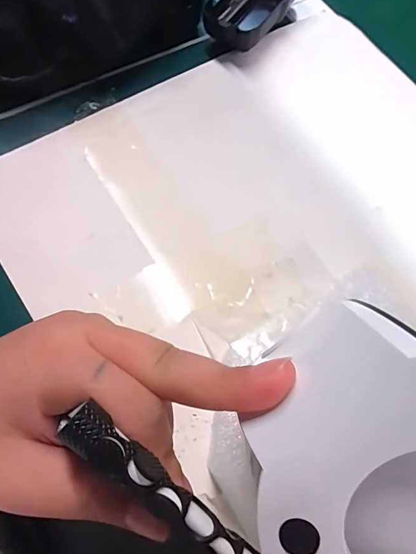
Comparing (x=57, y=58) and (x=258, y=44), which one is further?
(x=258, y=44)

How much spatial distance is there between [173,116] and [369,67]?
6.71 inches

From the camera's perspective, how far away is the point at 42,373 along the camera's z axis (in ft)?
0.38

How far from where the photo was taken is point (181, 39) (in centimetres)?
35.1

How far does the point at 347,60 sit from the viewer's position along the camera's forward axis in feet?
1.17

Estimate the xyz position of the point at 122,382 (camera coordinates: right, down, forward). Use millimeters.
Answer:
(-27, 34, 119)

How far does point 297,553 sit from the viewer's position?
0.10m

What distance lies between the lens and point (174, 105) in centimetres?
32.8

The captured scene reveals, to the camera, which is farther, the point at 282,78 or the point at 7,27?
the point at 282,78

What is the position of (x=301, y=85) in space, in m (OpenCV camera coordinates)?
(0.075, -0.155, 0.347)

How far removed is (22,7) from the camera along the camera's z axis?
11.20 inches

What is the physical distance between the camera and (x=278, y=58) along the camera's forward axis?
348 mm

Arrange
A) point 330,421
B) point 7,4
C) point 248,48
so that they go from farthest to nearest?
point 248,48
point 7,4
point 330,421

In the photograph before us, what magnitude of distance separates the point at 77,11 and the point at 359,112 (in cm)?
23.4

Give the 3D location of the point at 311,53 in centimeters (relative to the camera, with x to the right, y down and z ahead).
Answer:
(8.3, -18.2, 35.1)

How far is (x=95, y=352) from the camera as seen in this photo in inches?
4.84

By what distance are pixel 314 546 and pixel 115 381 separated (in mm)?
73

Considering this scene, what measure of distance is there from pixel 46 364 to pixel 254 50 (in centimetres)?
32.2

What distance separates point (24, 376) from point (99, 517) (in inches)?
2.06

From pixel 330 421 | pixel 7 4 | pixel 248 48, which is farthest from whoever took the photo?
pixel 248 48

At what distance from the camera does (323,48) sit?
1.160ft

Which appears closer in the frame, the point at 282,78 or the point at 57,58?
the point at 57,58

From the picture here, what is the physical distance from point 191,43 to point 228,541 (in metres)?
0.37
